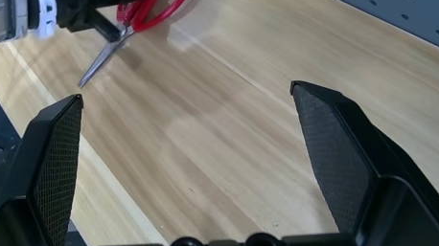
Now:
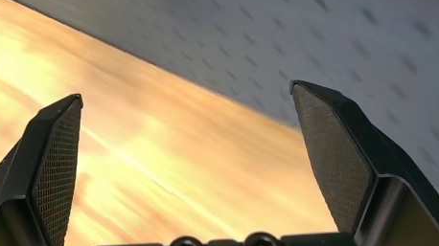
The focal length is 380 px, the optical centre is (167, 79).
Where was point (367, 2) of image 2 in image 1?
out of view
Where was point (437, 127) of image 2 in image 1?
out of view
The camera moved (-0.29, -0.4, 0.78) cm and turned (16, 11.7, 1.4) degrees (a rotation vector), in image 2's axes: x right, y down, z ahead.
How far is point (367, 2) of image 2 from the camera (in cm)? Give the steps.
In image 1: out of view, so can't triangulate
Depth by eye ≈ 18.7 cm
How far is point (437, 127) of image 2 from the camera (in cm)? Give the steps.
In image 1: out of view, so can't triangulate
Depth by eye ≈ 22.2 cm
